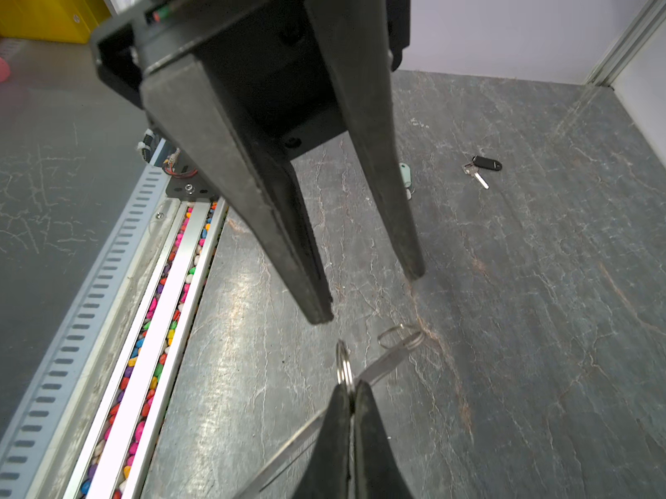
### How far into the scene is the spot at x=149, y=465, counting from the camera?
Around 0.274 metres.

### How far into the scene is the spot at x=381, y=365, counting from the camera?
Around 0.302 metres.

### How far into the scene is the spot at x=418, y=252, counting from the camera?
Around 0.083 metres.

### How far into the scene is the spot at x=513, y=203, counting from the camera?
Around 0.403 metres.

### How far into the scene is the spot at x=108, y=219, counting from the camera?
Around 0.387 metres.

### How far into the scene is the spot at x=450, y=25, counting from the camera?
Around 0.538 metres.

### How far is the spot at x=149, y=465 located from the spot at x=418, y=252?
Around 0.328 metres.

